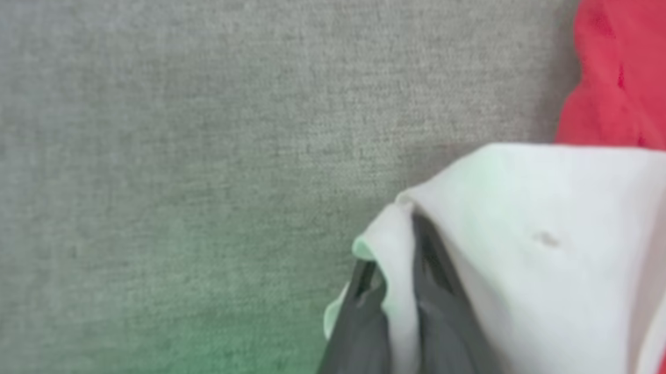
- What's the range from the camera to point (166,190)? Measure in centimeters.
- 11.2 cm
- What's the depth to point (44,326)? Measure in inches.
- 4.2 in
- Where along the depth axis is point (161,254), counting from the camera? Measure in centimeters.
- 10.8 cm
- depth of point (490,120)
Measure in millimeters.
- 116 mm
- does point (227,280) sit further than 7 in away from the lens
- no
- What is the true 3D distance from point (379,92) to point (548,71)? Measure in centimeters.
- 5.3 cm
